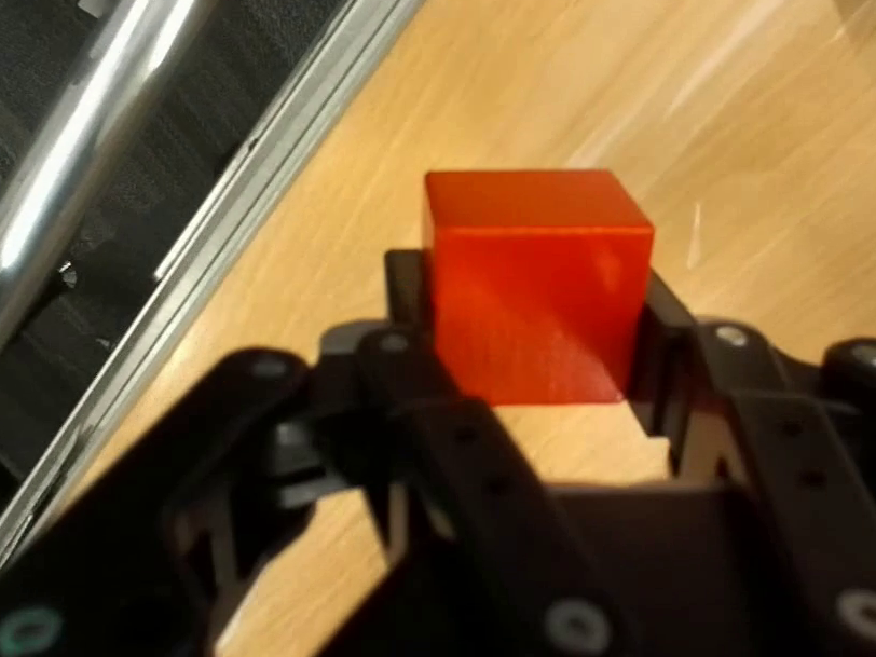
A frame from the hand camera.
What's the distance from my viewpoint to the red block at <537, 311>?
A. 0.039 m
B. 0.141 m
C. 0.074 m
B.
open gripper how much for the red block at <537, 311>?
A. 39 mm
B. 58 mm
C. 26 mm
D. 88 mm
A.
